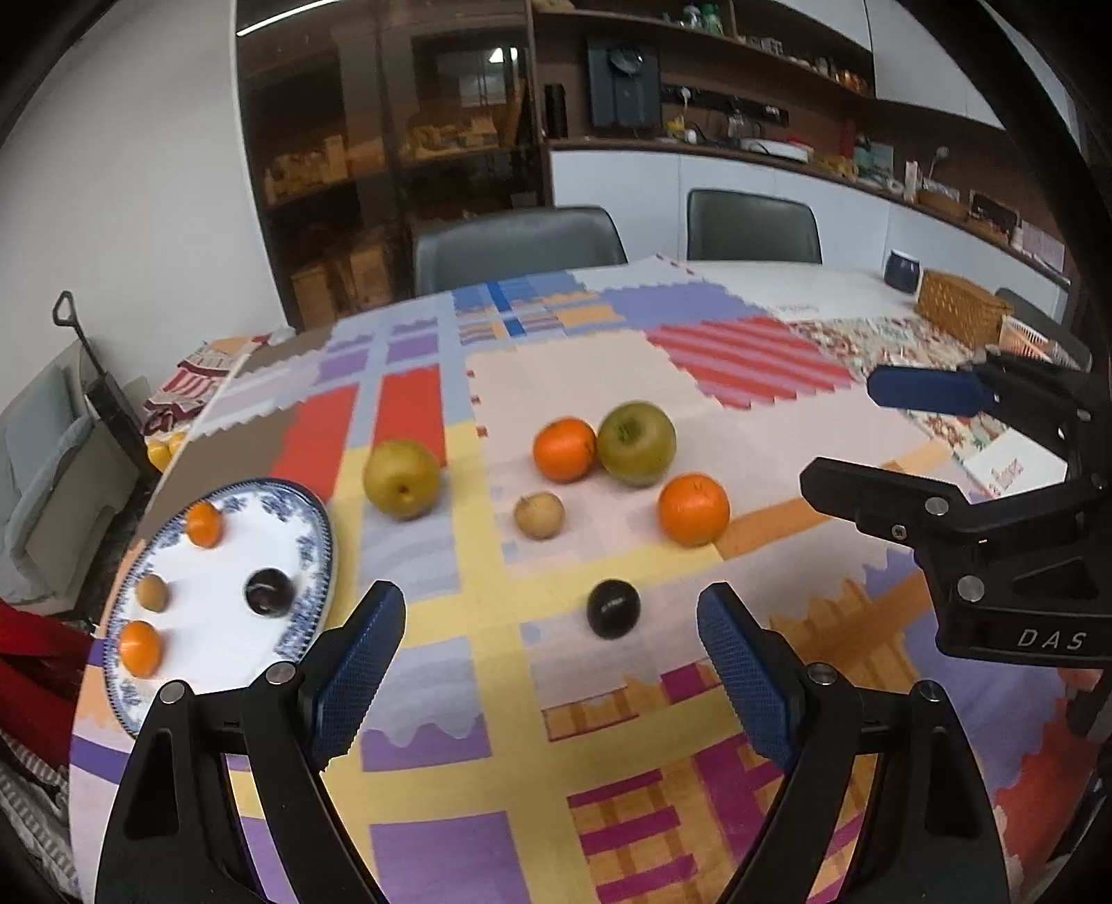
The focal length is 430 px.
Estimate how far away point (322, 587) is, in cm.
20.3
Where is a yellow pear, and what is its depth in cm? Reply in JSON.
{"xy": [402, 478], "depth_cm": 23.5}
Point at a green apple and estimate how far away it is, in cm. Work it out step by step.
Position in the image: (636, 444)
Opposite edges: (616, 478), (657, 406)
Size in the image = √((657 − 616)² + (478 − 406)²) = 83 px
Actual size ≈ 4.9 cm
Distance = focal length × actual size ÷ size in the image = 430 × 4.9 ÷ 83 = 25.4 cm
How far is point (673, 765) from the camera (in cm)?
14.2
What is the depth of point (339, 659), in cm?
7.6
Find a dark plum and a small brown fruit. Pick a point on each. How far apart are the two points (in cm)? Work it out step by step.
Dark plum: pixel (614, 609), depth ≈ 18.2 cm
Small brown fruit: pixel (539, 514), depth ≈ 22.9 cm
Difference in the image plane ≈ 5.1 cm
Depth difference = 22.9 − 18.2 = 4.7 cm
Distance = √(difference in the image plane² + depth difference²) = √(5.1² + 4.7²) = 6.9 cm
